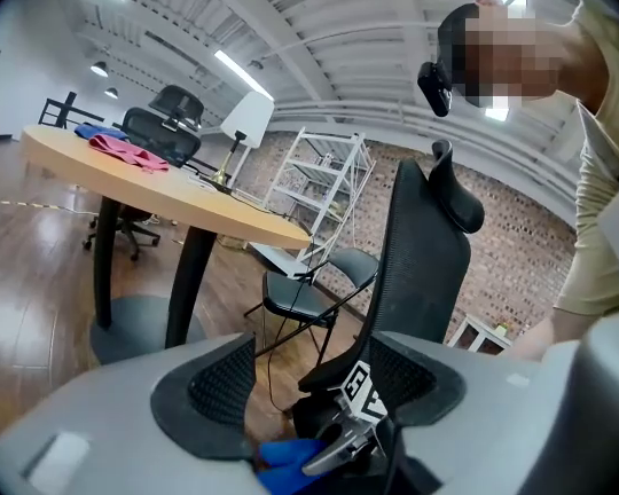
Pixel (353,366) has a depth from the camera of 10.5 in.
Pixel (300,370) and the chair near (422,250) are 36.6 in apart.
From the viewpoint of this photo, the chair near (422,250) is 13.7 in away.
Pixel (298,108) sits 106.5 in from the camera.
